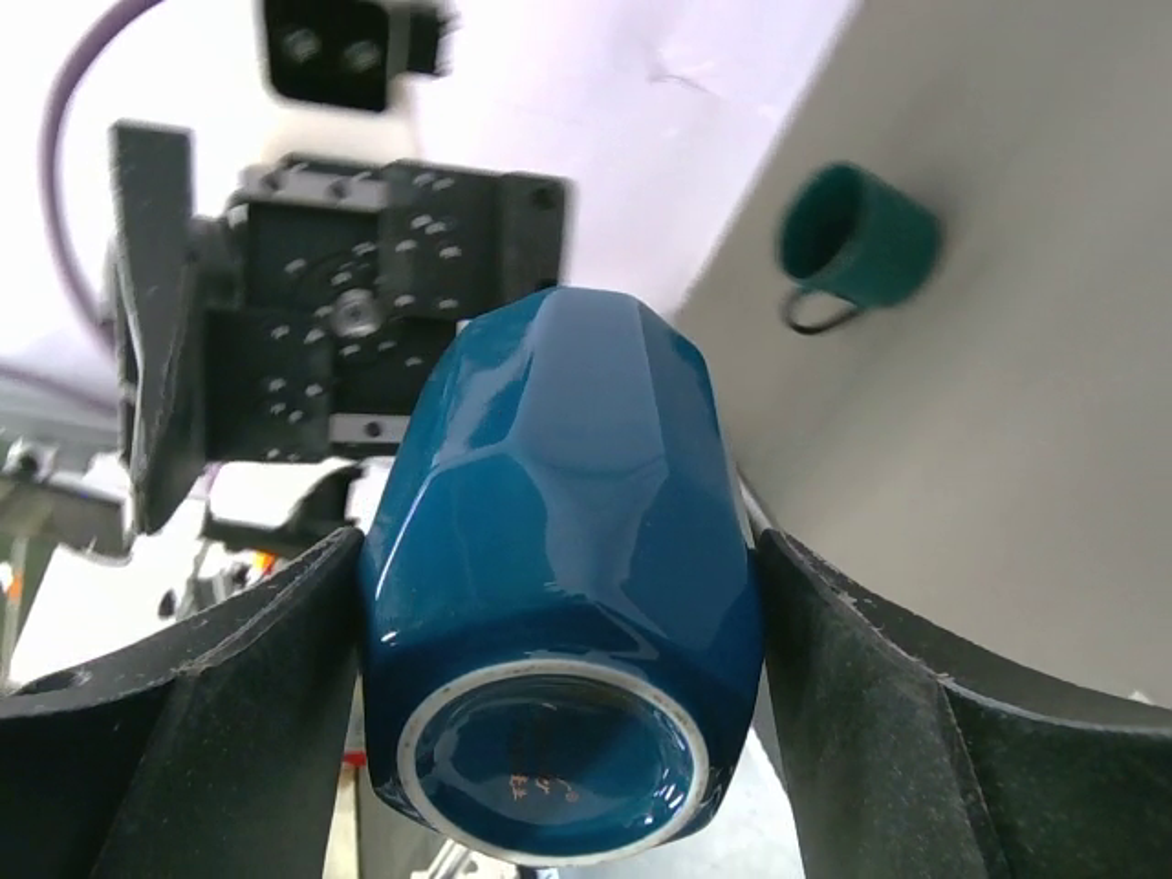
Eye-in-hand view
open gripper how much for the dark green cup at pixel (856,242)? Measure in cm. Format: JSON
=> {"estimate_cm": 10.7}
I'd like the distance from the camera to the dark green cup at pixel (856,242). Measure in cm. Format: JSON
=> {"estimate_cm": 47.5}
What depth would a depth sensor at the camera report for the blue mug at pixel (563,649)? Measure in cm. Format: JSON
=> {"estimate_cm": 9.7}
